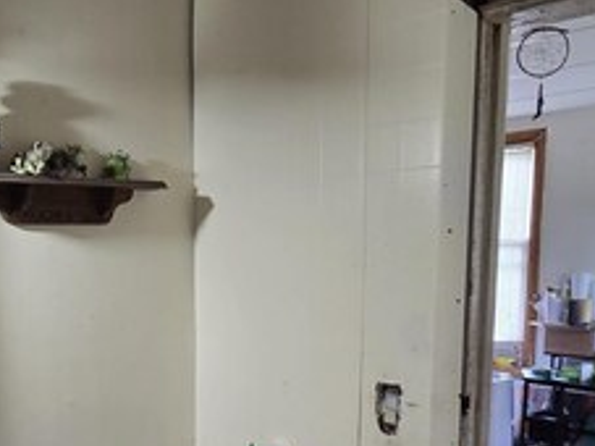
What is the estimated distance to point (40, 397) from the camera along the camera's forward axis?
1.53 m

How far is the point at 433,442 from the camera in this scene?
152 centimetres

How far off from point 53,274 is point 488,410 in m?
1.01

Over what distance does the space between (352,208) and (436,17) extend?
0.41 meters

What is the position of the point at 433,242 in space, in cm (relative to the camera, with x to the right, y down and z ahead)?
(26, 5, 155)

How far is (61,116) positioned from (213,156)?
0.44 m

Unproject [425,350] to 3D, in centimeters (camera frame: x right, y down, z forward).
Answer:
(25, 27, 154)

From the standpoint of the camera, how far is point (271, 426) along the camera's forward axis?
1778 mm

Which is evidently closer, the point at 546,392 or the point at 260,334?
the point at 260,334

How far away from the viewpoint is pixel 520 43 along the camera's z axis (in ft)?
10.4

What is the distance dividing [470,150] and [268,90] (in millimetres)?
509

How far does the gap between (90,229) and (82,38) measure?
1.51ft

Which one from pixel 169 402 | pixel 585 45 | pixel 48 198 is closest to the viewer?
pixel 48 198

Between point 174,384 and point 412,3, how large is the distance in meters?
1.07

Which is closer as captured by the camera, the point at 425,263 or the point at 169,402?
the point at 425,263

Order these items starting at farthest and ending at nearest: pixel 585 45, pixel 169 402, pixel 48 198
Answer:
1. pixel 585 45
2. pixel 169 402
3. pixel 48 198

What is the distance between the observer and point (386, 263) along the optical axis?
5.26 feet

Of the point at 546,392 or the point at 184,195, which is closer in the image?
the point at 184,195

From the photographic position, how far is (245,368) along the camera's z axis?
6.04 feet

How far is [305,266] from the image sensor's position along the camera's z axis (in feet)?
5.67

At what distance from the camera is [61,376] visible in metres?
1.58

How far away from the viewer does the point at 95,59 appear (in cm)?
171

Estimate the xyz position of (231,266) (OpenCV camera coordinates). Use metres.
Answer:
(-0.18, 0.12, 1.87)
